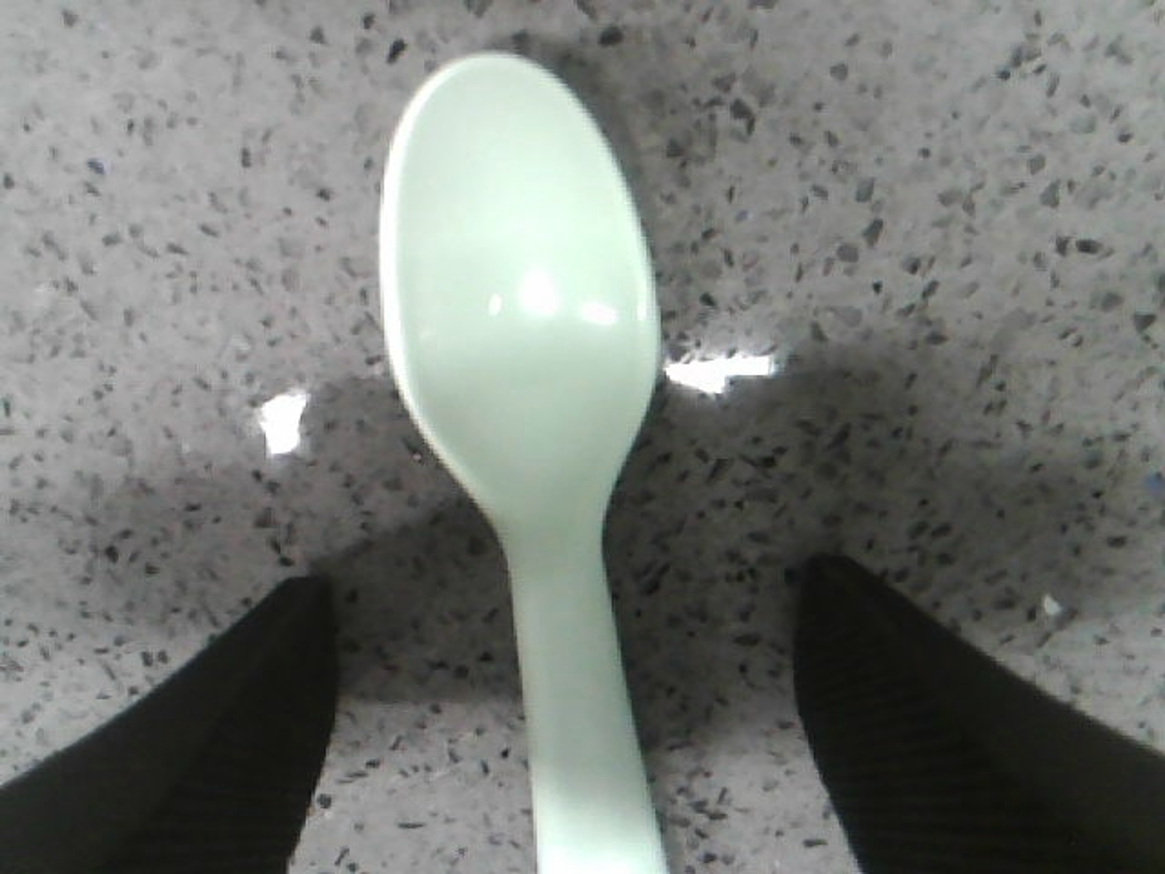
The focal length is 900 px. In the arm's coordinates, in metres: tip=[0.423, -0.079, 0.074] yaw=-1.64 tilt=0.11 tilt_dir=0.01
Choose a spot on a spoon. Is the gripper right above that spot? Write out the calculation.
Spoon: at (516, 264)
Spot straight below the gripper: (564, 622)
Error right in the picture: about -0.006 m
Error up in the picture: about 0.049 m
Picture right, in the arm's axes = (cos(yaw), sin(yaw)) = (cos(-1.64), sin(-1.64)) = (-0.069, -0.998)
Picture up, in the arm's axes = (-sin(yaw), cos(yaw)) = (0.998, -0.069)
Move = error right * picture right + error up * picture up = -0.006 * (-0.069, -0.998) + 0.049 * (0.998, -0.069) = (0.049, 0.003) m
Target = tip + move = (0.423, -0.079) + (0.049, 0.003) = (0.472, -0.076) m
Length of the move = sqrt(0.049^2 + 0.003^2) = 0.049 m
Lined up (within 0.02 m)? 0.049 >= 0.02, so no
